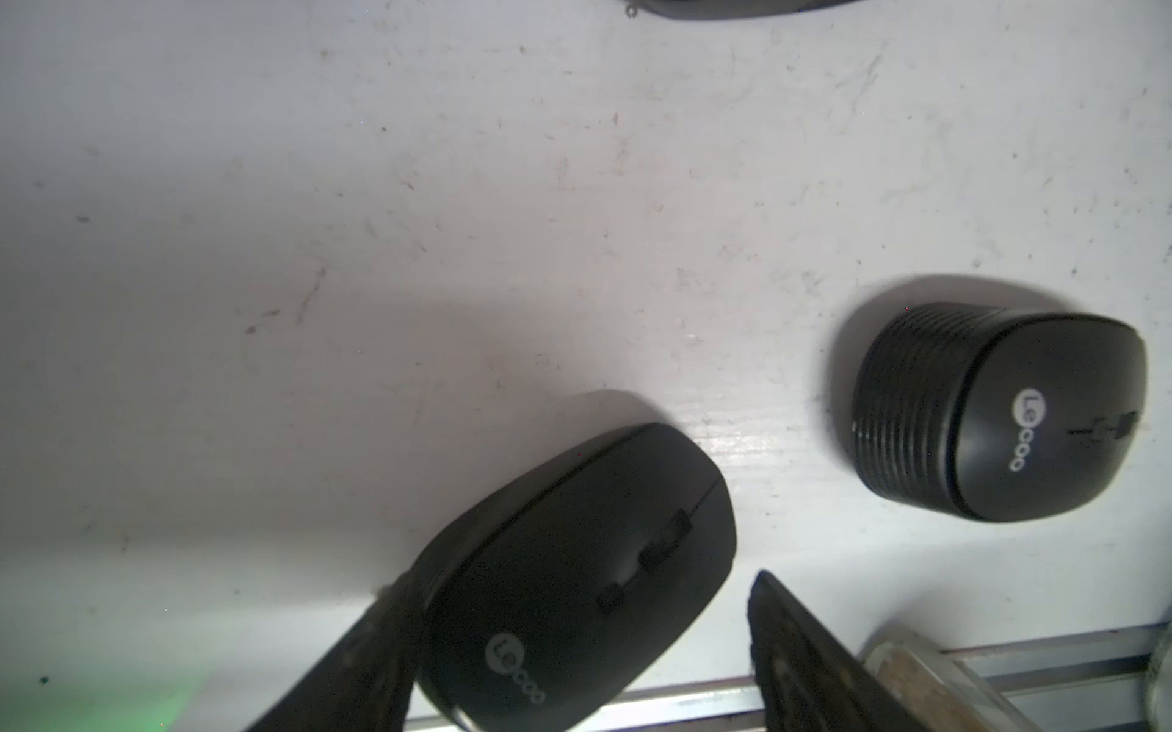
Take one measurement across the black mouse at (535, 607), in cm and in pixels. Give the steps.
Physical span ≈ 9.0 cm
Edges: (423, 689), (720, 473)
Span in the image = √((720 − 423)² + (689 − 473)²) = 367 px
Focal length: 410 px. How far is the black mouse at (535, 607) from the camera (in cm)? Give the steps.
Distance from the camera = focal length × physical span / span in the image = 410 × 9.0 / 367 = 10.1 cm
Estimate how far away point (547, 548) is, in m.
0.102
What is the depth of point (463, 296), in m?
0.114
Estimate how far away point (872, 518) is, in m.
0.140
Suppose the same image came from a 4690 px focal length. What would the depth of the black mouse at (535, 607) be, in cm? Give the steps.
Distance from the camera = focal length × physical span / span in the image = 4690 × 9.0 / 367 = 115.0 cm
